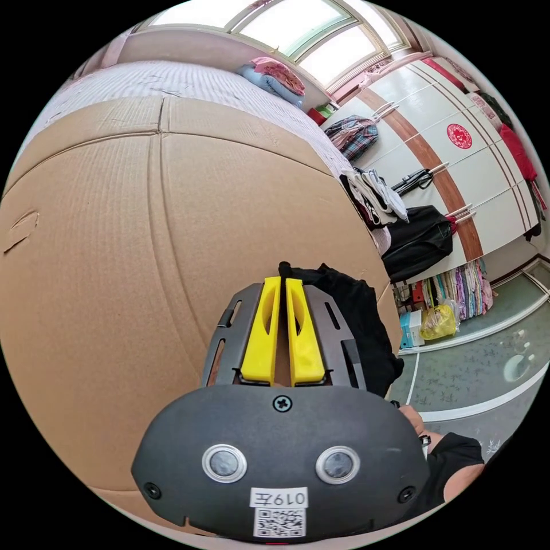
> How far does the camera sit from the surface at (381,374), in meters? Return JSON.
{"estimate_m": 0.287}
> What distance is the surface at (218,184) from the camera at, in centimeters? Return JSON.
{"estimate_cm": 26.0}
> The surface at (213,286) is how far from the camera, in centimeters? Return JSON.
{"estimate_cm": 20.3}
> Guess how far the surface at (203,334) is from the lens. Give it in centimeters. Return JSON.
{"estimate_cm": 17.5}
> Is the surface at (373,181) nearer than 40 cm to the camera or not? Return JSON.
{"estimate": false}
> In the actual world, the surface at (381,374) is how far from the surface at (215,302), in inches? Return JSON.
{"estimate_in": 15.1}
